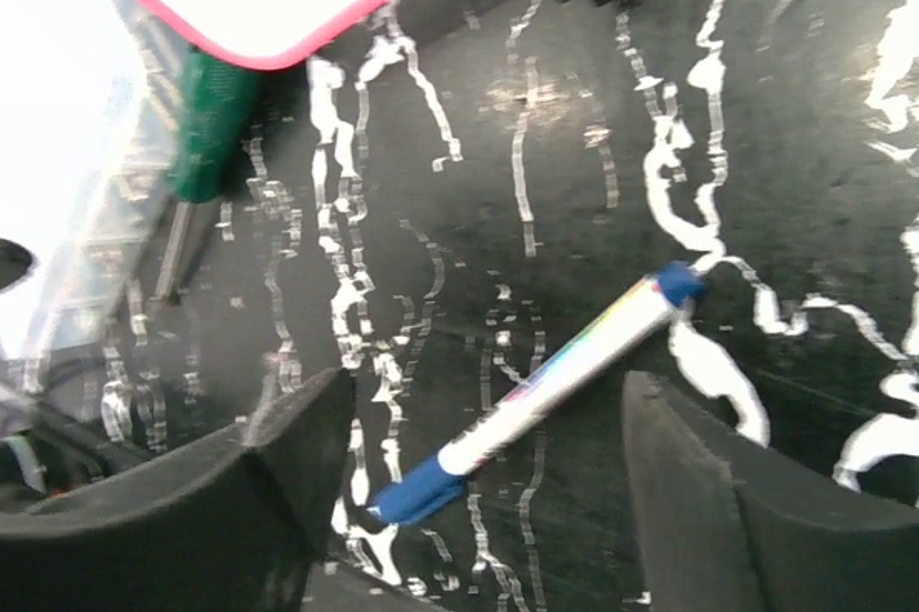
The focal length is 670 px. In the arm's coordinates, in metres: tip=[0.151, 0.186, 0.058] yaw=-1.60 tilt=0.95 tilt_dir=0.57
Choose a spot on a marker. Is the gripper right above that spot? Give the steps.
Marker: pixel (652, 302)
Where the gripper would land: (579, 357)
Gap right in the image ~ 0.021 m
Gap up in the image ~ 0.017 m
Image right, in the arm's axes = (cos(yaw), sin(yaw)) = (cos(-1.60), sin(-1.60)) = (-0.029, -1.000)
Image up, in the arm's axes = (-sin(yaw), cos(yaw)) = (1.000, -0.029)
Move = gap right * image right + gap up * image up = 0.021 * (-0.029, -1.000) + 0.017 * (1.000, -0.029) = (0.016, -0.021) m
Goal = tip + move = (0.151, 0.186) + (0.016, -0.021) = (0.167, 0.165) m
Distance to move = sqrt(0.016**2 + (-0.021)**2) = 0.026 m
Lined up (within 0.02 m)? 0.026 >= 0.02, so no
